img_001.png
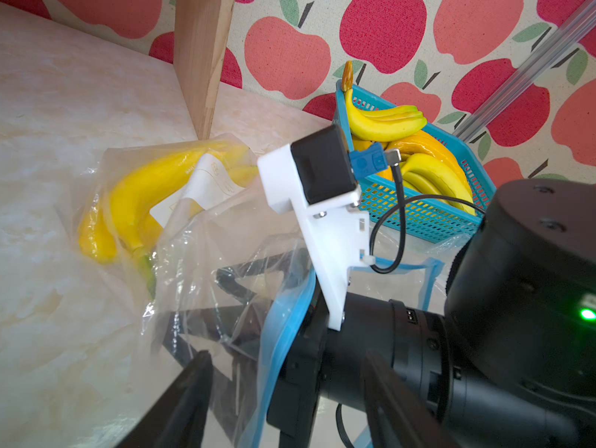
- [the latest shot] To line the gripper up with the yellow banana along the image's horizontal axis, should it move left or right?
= right
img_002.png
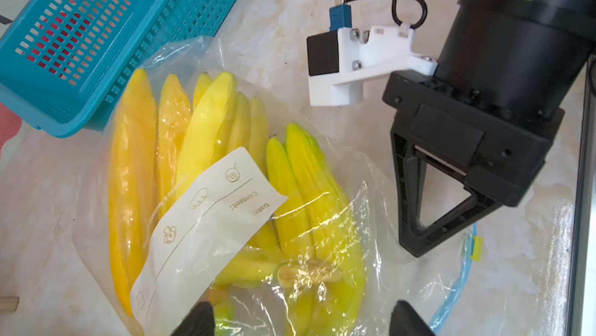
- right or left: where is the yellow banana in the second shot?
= left
